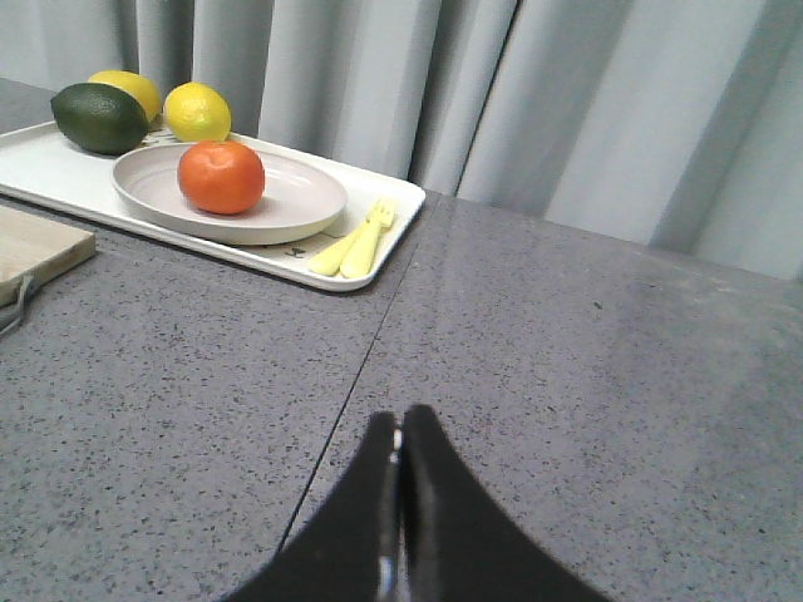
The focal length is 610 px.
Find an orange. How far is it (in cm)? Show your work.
Location: (221, 174)
Edge pixels: (221, 142), (221, 213)
Size in pixels = 213 − 142 = 71 px
Physical size ≈ 5.9 cm
Distance from the camera = focal length × physical size / size in pixels = 610 × 5.9 / 71 = 50.7 cm
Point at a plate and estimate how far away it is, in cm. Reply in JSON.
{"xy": [305, 200], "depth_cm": 58.9}
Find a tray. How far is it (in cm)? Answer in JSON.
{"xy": [45, 172], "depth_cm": 54.8}
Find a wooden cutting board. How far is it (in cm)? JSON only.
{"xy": [43, 247], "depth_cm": 40.5}
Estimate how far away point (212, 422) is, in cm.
31.5
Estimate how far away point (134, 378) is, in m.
0.334
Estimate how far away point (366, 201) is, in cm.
63.7
